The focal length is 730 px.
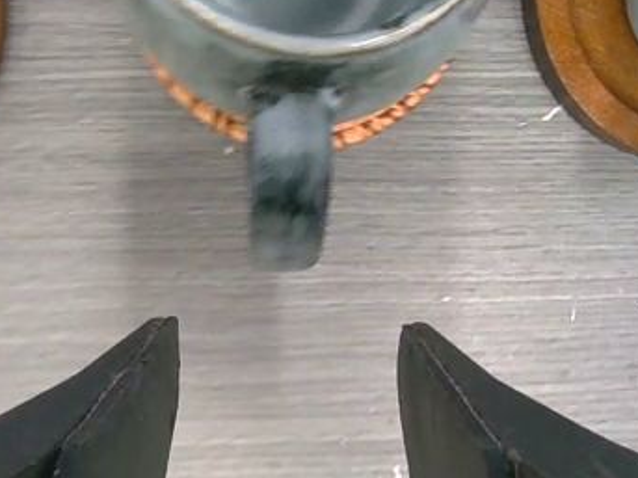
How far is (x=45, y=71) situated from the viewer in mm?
224

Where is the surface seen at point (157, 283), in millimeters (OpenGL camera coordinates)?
(-52, -14, -232)

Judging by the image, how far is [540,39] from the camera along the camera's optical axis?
0.226 m

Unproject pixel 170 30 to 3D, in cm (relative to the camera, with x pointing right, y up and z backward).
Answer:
(-3.0, 4.2, -14.7)

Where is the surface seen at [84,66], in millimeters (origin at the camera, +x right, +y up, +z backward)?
(-73, 54, -225)

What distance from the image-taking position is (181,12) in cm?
13.7

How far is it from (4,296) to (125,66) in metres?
0.082

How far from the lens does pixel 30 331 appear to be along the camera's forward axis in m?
0.230

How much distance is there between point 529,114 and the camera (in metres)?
0.238

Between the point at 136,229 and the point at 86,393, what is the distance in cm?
13.4

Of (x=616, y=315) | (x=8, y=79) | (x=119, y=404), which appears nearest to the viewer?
(x=119, y=404)

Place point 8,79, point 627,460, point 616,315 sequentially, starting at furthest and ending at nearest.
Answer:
1. point 616,315
2. point 8,79
3. point 627,460

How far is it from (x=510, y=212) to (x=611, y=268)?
39mm

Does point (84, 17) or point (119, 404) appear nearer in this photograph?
point (119, 404)

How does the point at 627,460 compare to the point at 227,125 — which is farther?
the point at 227,125

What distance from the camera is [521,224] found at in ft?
0.790

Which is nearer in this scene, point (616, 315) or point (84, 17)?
point (84, 17)

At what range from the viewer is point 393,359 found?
24.1 cm

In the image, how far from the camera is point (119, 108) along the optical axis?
0.227m

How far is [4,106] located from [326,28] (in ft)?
0.335

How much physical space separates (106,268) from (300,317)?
0.209 feet

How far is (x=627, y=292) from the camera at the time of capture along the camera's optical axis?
246 mm
